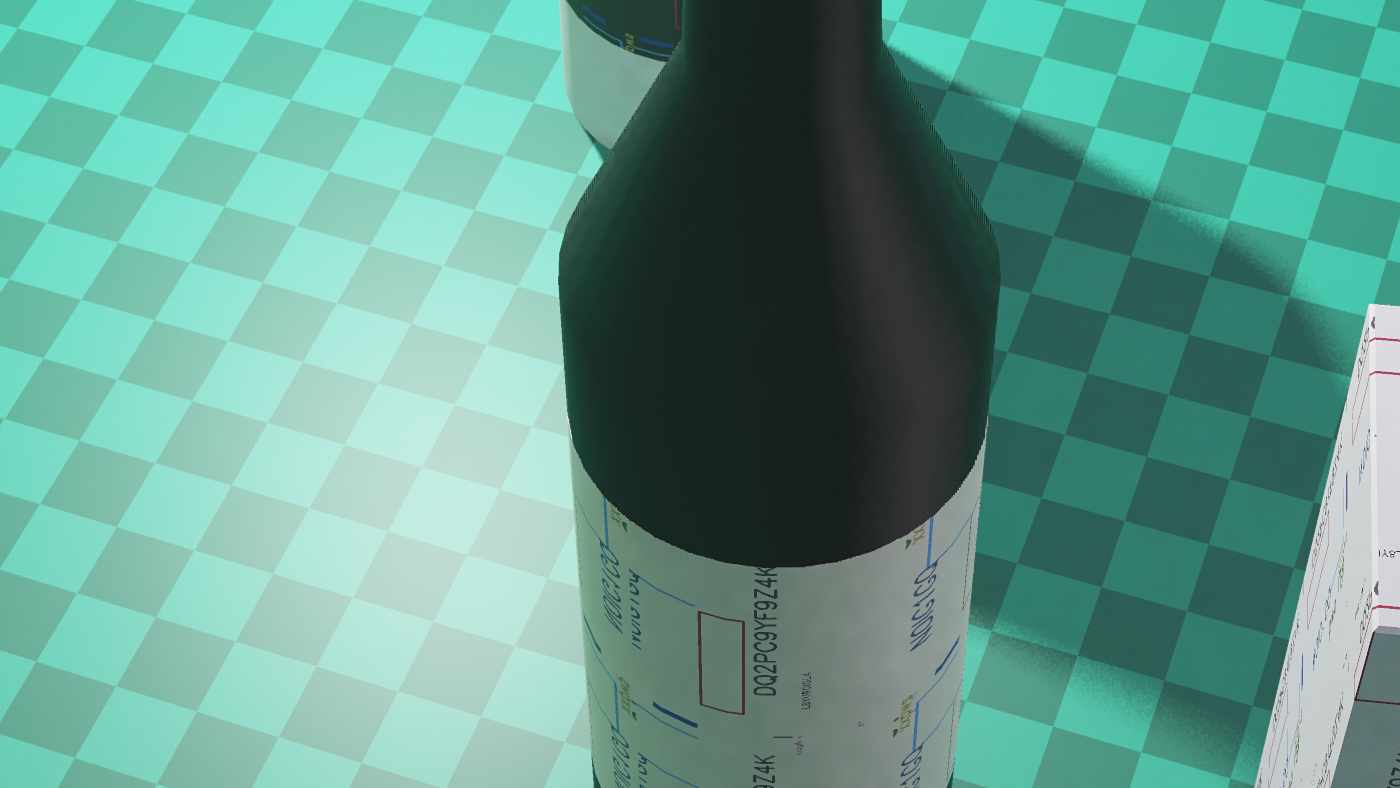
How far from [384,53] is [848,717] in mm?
315

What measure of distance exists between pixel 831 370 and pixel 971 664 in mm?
214

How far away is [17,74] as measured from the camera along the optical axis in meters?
0.830

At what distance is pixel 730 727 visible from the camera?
58.1 centimetres

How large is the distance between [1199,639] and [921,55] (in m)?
0.196

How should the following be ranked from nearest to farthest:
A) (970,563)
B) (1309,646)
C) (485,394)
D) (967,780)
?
(1309,646) → (970,563) → (967,780) → (485,394)

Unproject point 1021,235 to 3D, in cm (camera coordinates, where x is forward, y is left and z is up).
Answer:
(79.0, -8.1, 4.0)

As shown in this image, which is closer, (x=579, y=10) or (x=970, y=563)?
(x=970, y=563)

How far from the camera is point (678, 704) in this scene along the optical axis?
582 mm

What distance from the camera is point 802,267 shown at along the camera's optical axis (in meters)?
0.498

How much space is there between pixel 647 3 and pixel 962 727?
19.4 cm

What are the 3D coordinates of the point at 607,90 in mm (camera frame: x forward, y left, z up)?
(793, 23, 77)

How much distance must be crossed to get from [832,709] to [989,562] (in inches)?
6.15

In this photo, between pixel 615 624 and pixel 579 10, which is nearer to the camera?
pixel 615 624

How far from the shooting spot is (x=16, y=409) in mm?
758

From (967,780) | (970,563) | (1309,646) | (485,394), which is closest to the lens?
(1309,646)

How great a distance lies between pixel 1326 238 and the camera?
78.8 centimetres

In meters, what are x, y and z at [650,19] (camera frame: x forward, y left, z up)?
(0.764, 0.012, 0.092)

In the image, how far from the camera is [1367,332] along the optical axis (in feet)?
1.650

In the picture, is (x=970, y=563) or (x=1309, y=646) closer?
(x=1309, y=646)

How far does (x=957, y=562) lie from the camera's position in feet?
1.873

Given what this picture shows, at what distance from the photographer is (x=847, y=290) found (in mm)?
502

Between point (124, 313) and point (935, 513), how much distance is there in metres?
0.297
